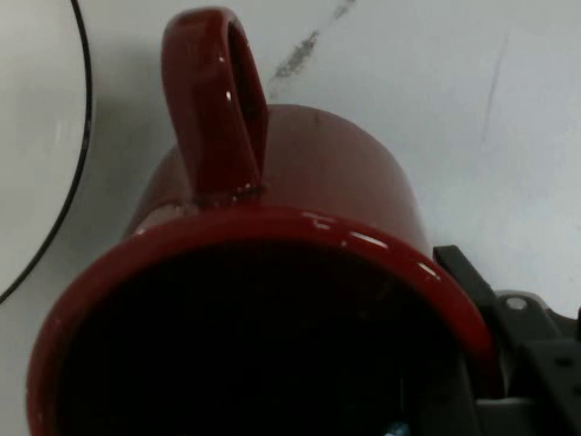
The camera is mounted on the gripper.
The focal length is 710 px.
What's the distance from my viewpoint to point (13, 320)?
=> 25.9 centimetres
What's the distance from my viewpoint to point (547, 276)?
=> 24.5 centimetres
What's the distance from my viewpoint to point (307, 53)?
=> 24.6 centimetres
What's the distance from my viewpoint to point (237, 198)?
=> 13.2 centimetres
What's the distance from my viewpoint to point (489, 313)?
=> 14.8 centimetres
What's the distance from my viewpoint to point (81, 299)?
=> 13.2 centimetres
